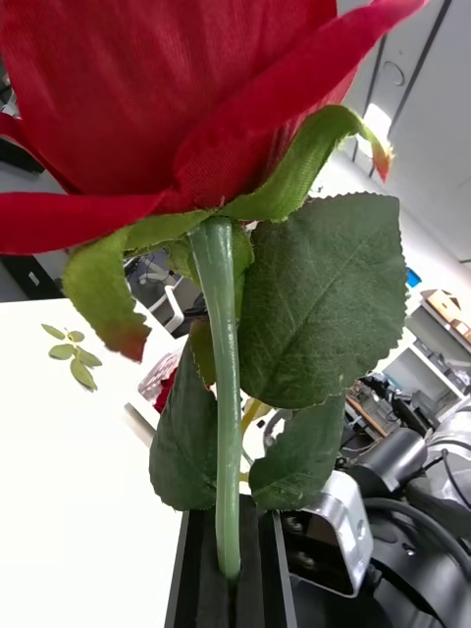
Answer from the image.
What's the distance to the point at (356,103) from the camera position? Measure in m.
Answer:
4.33 m
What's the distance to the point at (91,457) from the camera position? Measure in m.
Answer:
0.53 m
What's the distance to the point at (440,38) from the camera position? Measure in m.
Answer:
2.71 m
